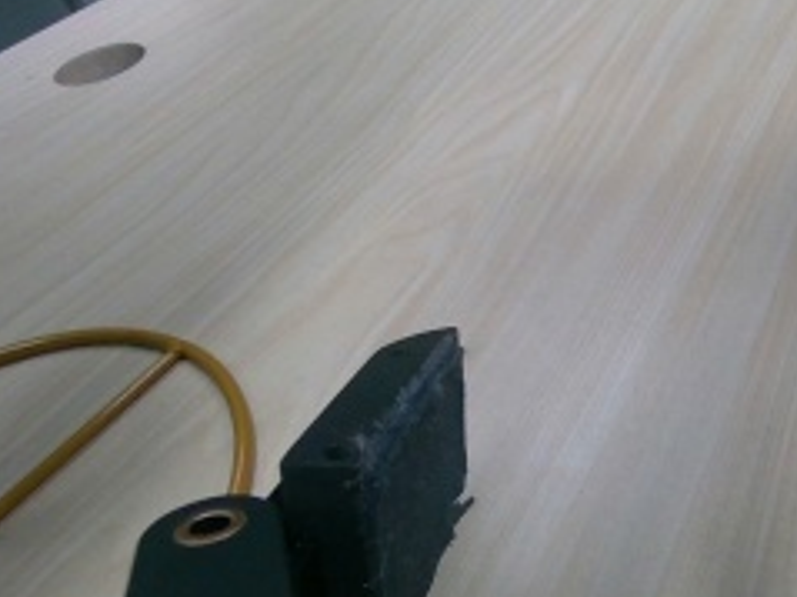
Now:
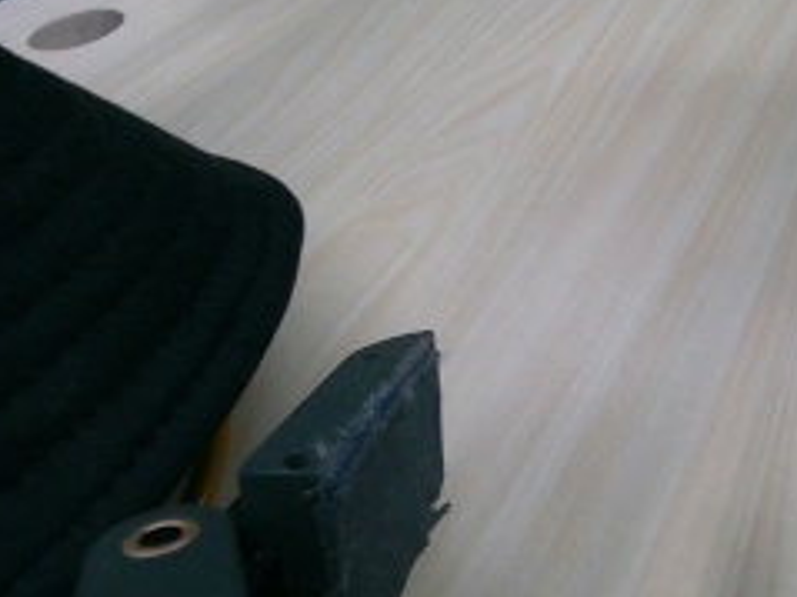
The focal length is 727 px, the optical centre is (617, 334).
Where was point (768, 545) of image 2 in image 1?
[781, 561]
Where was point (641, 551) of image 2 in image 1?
[657, 569]
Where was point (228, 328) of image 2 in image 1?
moved
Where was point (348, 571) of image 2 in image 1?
on the gripper
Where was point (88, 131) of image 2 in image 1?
moved
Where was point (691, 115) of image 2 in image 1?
[699, 132]
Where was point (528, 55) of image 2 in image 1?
[538, 76]
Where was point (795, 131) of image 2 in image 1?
out of view
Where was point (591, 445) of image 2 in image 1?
[606, 464]
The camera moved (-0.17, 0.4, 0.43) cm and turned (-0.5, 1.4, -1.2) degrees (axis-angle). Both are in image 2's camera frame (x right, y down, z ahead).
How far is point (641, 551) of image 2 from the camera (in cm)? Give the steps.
Same point in image 1: (657, 569)
Lens distortion: small
Without the rotation = (657, 569) rotated by (0.5, -1.4, 1.2) degrees = (634, 562)
Disparity in y = 562 - 551 = 11 px
Pixels from centre = 562 - 334 = 228 px
Depth = (focal length · move down - pixels from centre · move ahead) / disparity = (727 · 0.4 - 228 · 0.43) / 11 = (290.8 - 98.04) / 11 = 192.76 / 11 = 17.5 cm
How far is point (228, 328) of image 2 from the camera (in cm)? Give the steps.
Same point in image 1: it moved, so can't triangulate
Estimated depth ≈ 13.0 cm
